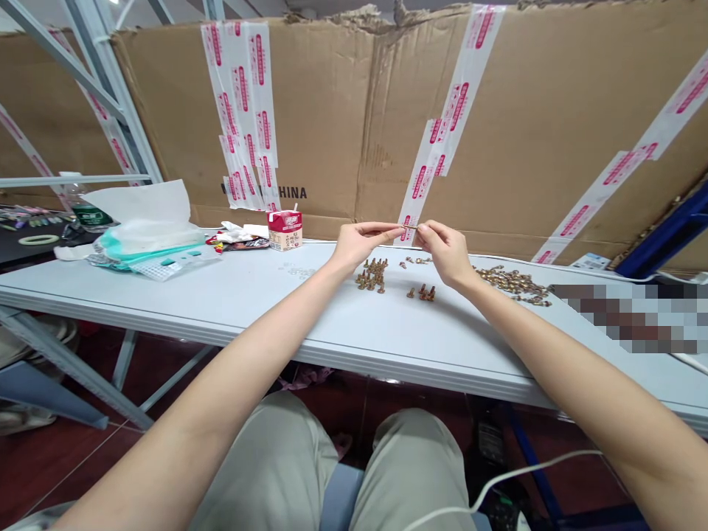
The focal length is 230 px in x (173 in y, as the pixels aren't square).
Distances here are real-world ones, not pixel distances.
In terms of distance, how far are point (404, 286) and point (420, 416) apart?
37.2 centimetres

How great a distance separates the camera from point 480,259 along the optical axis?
521 millimetres

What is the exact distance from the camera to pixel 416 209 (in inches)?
20.53

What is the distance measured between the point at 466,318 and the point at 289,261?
0.33 m

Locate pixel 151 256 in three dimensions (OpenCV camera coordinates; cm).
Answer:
(-33.0, -2.0, 35.5)

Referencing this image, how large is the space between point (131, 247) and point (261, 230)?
259 mm

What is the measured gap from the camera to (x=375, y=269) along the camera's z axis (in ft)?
1.44

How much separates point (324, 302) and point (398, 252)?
1.032 feet

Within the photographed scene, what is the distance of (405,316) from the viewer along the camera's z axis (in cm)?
32.1

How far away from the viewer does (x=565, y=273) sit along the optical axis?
504 millimetres

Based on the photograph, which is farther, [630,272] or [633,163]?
[630,272]

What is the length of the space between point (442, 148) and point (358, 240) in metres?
0.33

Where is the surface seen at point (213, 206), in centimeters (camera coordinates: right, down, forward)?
(-37.2, -20.7, 58.7)

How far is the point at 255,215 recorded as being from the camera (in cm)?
60.4

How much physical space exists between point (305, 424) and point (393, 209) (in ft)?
2.00

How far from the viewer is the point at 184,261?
1.201ft

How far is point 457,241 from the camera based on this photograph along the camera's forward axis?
11.29 inches

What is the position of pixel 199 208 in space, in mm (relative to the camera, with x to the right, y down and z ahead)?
(-422, -206, 601)

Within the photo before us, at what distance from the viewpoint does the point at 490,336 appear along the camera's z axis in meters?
0.29
